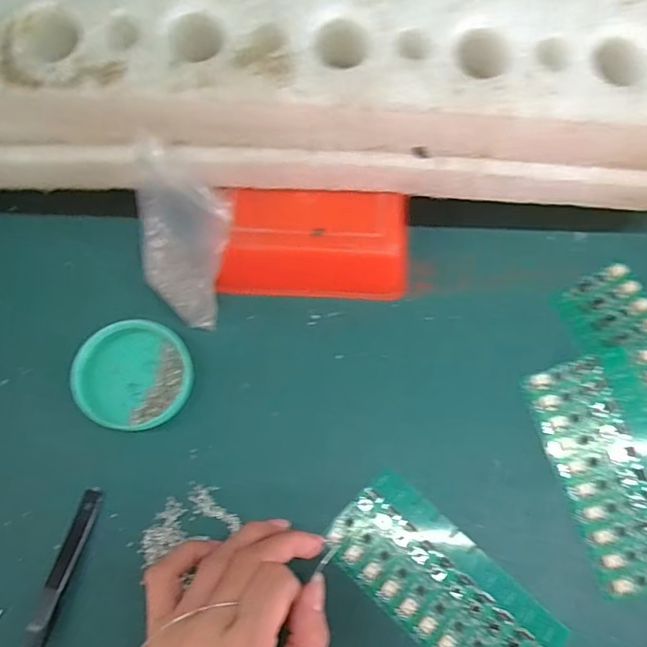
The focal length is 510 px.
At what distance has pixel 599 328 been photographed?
1.097 ft

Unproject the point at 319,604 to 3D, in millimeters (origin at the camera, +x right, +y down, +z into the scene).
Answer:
(-2, 142, 236)

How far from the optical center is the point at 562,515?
28.4 cm

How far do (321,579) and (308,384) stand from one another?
12.4 centimetres

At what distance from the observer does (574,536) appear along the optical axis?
0.279 m

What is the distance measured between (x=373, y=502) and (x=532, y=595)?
10.5cm

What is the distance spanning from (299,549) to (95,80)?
10.05 inches

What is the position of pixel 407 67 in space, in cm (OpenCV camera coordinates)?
(4.1, -12.1, 27.6)

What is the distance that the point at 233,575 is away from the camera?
234mm

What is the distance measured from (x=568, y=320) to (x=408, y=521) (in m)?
0.172

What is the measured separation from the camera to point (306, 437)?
12.31 inches

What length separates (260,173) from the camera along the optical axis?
0.318 m

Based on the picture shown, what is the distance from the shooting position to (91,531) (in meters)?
0.280

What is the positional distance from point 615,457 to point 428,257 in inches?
6.72

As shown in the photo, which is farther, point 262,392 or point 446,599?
point 262,392

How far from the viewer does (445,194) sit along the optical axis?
32.6 centimetres

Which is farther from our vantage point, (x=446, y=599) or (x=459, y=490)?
(x=459, y=490)

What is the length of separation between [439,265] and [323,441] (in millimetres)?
141

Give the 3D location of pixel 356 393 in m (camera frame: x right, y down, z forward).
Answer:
(0.021, 0.047, 0.324)

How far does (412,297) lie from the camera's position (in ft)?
1.133

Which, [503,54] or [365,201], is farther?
[365,201]
